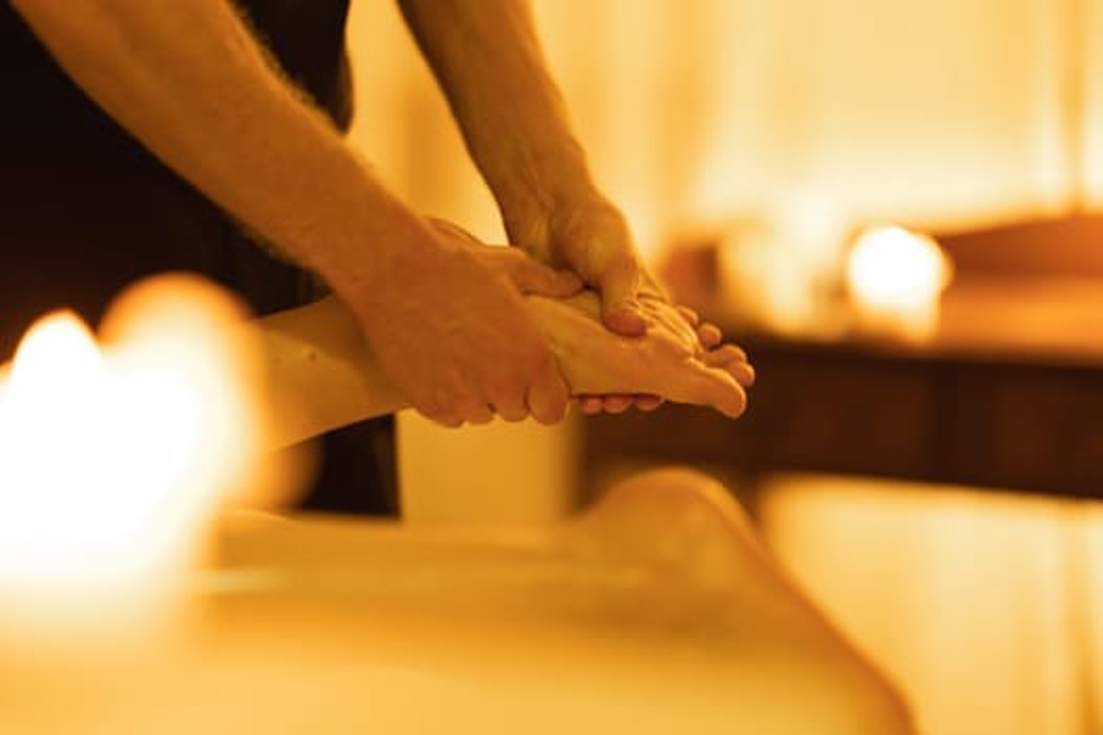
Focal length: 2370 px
In the actual world, the spot at (685, 173) is how far from the blurred candle at pixel (898, 282)?
[A] 0.4 metres
[B] 0.3 metres
=> B
The spot at (872, 106) is how far from the camera?
[A] 2.4 metres
[B] 18.2 metres
[C] 9.3 metres
[D] 4.8 metres
=> A
From the camera's point of view, is the blurred candle at pixel (898, 282) or the spot at (131, 561) farther away?
[A] the blurred candle at pixel (898, 282)
[B] the spot at (131, 561)
=> A
distance camera the spot at (648, 9)
[A] 1.3 metres
[B] 0.6 metres
[C] 2.5 metres
[D] 4.9 metres
=> C
Checking: how far is the spot at (685, 173) from my camera right now?
[A] 2.5 metres
[B] 1.4 metres
=> A
Please give distance of the spot at (131, 561) from the spot at (648, 9).
[A] 1.5 metres
[B] 7.1 metres
[C] 3.3 metres
[D] 15.4 metres
=> A
